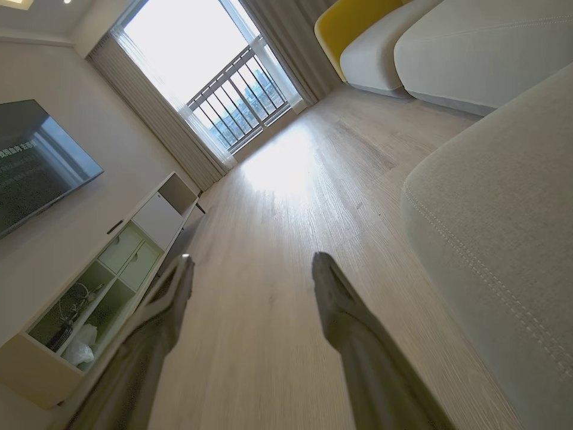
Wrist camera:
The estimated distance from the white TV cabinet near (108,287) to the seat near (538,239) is 5.4 feet.
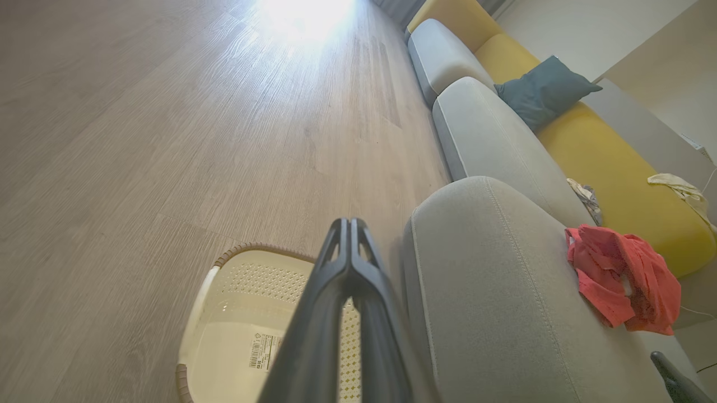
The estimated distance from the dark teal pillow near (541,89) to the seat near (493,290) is 5.4 feet.
